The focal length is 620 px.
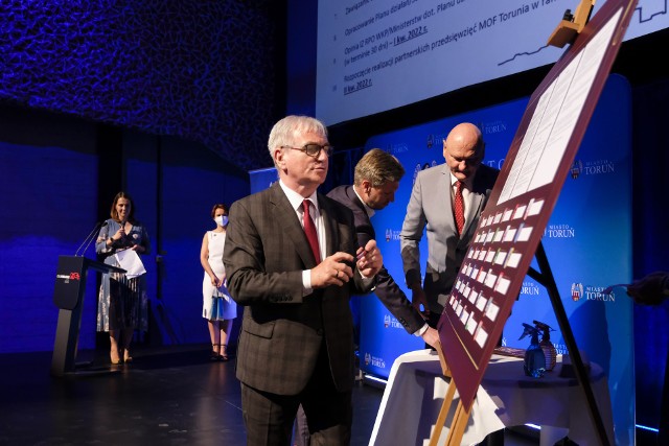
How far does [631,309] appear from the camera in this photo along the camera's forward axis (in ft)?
10.3

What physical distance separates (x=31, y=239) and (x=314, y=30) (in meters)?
3.84

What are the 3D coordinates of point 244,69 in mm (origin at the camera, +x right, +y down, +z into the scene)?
(-1128, -1917, 7738)

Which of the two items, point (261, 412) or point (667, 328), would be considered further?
point (667, 328)

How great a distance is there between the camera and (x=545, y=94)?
55.1 inches

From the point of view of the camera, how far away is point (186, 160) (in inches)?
301

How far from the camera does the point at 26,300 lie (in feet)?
21.5

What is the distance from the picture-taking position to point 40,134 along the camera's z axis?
264 inches

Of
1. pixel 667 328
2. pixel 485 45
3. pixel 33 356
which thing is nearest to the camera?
pixel 667 328

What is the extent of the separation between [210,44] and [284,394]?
6474 mm

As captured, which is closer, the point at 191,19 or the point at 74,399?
the point at 74,399

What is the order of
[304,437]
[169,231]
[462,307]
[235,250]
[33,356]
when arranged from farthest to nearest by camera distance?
[169,231], [33,356], [304,437], [235,250], [462,307]

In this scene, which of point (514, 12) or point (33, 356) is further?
point (33, 356)

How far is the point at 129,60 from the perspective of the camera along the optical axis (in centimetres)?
689

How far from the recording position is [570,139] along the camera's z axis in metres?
0.89

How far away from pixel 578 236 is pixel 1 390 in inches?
166

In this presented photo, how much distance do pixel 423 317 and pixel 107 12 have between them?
580 cm

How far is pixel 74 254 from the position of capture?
687cm

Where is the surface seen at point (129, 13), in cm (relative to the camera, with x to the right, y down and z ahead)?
(-229, -235, 692)

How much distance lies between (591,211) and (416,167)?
1.57 m

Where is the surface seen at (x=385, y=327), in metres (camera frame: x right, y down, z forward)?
(0.40, 0.83, 4.95)

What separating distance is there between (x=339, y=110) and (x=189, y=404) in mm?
2898

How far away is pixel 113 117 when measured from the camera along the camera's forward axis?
6828 mm
